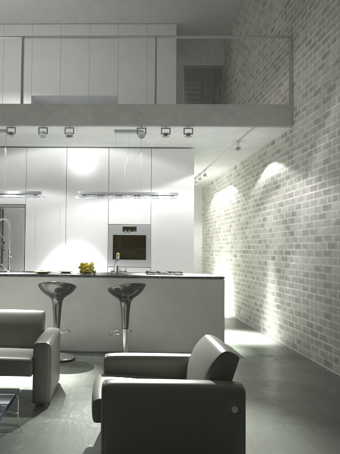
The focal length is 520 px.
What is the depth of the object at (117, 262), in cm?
728.2
